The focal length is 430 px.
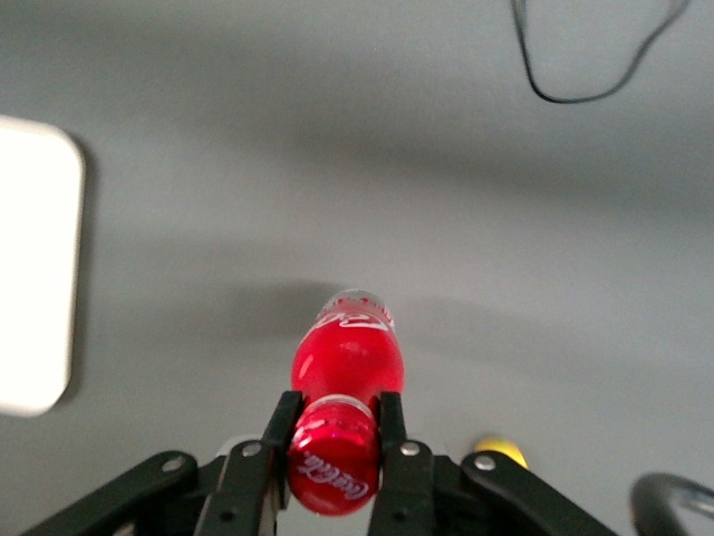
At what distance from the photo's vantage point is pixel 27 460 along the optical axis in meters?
0.415

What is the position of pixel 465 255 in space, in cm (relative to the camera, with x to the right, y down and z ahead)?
(9.4, -1.2, 39.2)

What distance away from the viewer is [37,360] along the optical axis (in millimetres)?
397

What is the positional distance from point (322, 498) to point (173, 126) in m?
0.349

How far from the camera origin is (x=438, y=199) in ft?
1.259

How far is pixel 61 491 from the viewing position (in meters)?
0.420

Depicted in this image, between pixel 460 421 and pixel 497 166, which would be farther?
pixel 460 421

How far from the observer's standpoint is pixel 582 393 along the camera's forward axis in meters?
0.415

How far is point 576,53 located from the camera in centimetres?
36.6

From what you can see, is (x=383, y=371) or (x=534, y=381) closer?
(x=383, y=371)

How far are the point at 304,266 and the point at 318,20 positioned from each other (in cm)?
20.9

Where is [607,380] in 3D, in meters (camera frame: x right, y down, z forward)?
(0.238, 0.108, 0.413)

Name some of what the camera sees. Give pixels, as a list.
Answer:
- coke bottle [340,391]

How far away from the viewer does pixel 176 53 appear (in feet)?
1.185

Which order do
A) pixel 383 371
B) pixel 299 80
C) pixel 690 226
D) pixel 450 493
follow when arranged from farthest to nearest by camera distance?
pixel 690 226
pixel 299 80
pixel 383 371
pixel 450 493

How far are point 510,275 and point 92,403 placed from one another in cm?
41.4

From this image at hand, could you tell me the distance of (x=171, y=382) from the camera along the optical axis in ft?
1.331

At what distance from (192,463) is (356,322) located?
3.63 inches
